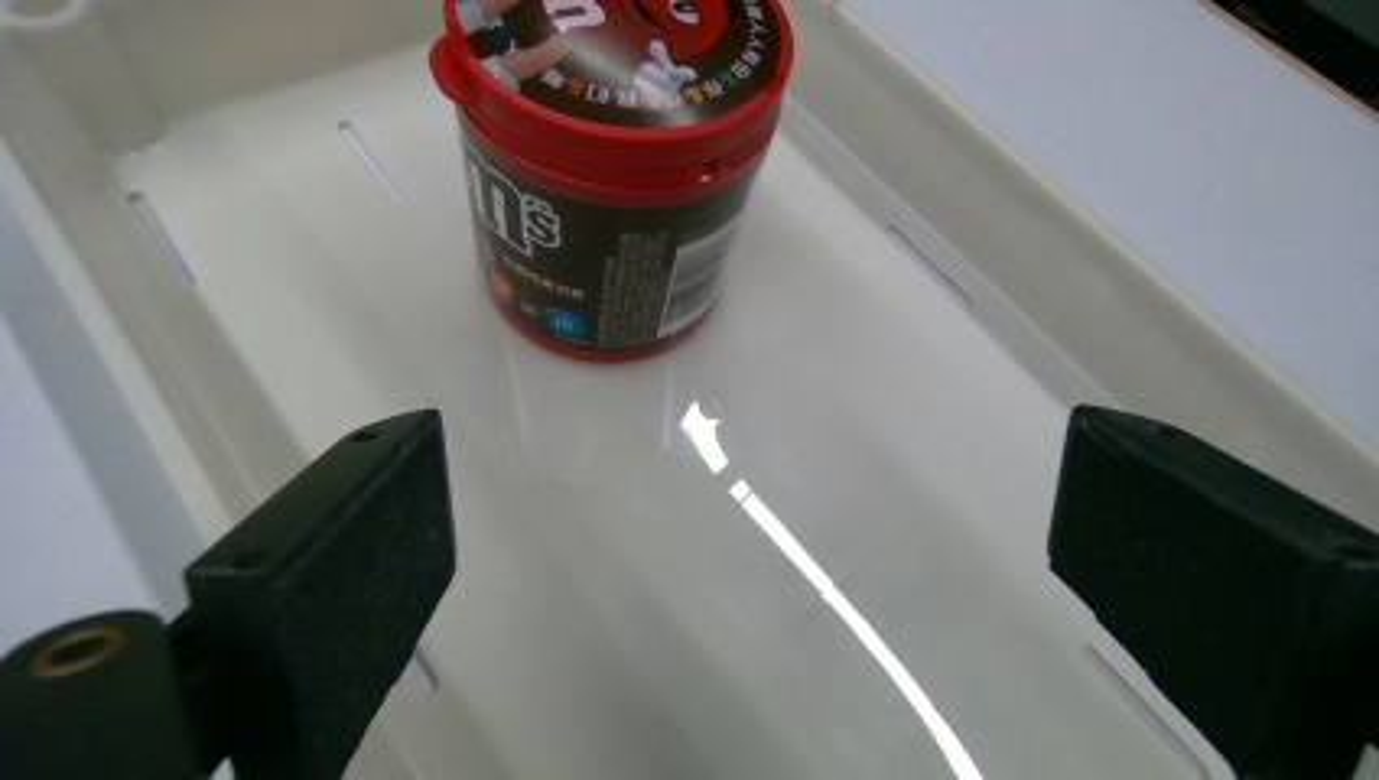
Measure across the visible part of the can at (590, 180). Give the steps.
Real size: about 5.7 cm
Endpoints: (466, 180), (752, 180)
Apparent size = 752 - 466 = 286 px
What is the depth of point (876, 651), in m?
0.161
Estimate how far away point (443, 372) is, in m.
0.173
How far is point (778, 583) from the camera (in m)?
0.164
